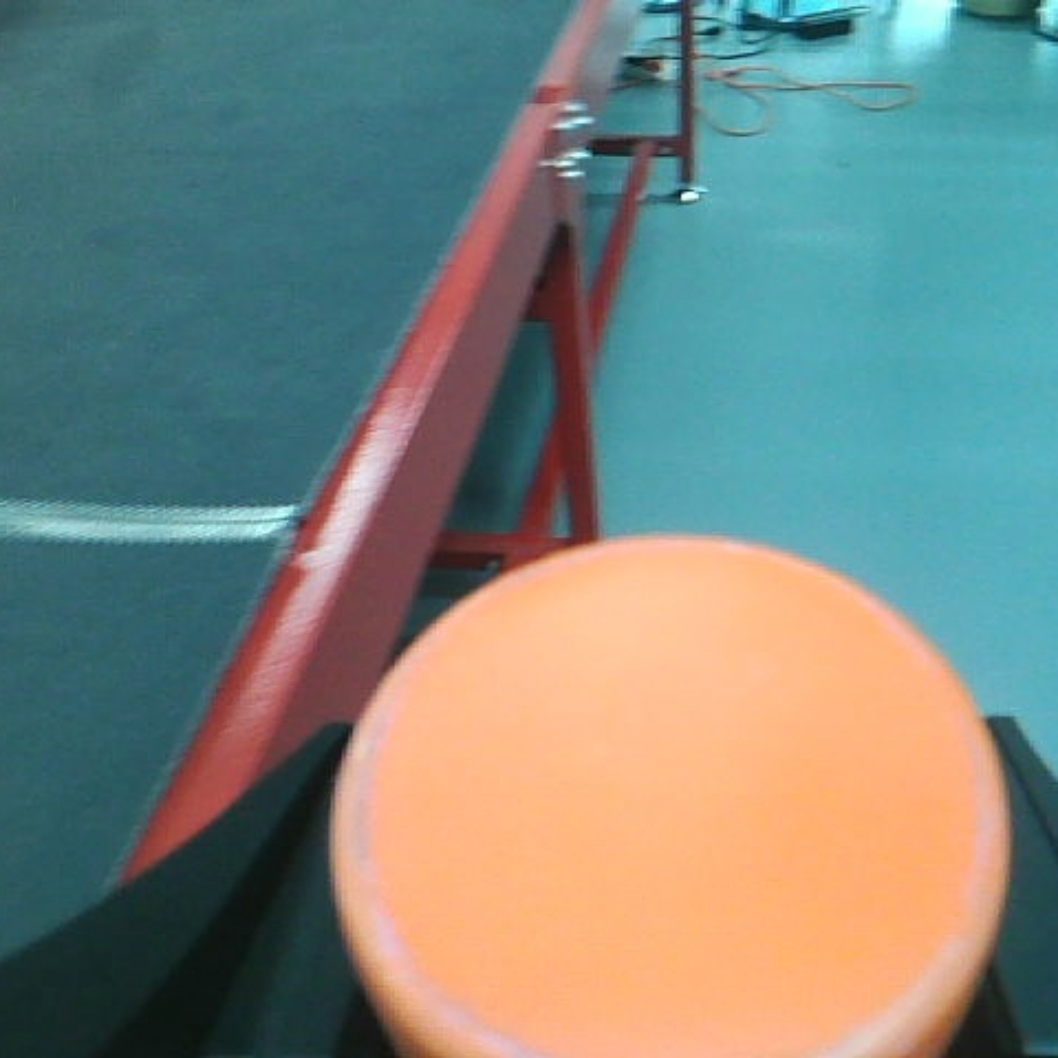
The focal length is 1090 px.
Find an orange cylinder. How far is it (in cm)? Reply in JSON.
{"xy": [668, 803], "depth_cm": 8.9}
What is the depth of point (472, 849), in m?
0.085
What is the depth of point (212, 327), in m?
0.761
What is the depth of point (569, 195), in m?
1.044
